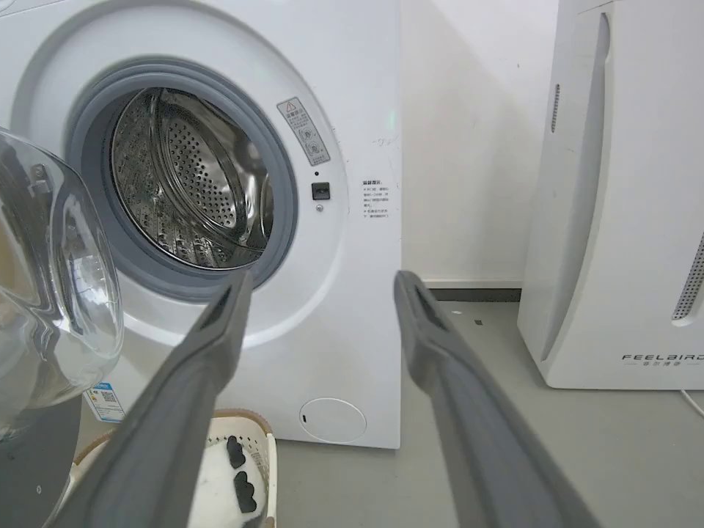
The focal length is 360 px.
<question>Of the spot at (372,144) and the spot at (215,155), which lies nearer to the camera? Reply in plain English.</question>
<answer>The spot at (372,144) is closer to the camera.</answer>
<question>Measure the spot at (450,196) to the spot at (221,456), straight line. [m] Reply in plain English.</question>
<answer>0.763 m or so.</answer>
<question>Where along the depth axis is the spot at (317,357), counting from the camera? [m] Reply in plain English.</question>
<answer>About 0.547 m from the camera.</answer>
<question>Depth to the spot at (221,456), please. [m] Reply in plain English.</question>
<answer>About 0.514 m.</answer>
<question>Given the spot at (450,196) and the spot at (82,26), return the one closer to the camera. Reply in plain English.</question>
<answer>The nearer one is the spot at (82,26).</answer>
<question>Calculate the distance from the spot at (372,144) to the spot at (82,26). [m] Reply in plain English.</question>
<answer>I get 0.369 m.</answer>
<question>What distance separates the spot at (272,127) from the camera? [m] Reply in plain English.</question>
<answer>Close to 0.424 m.</answer>
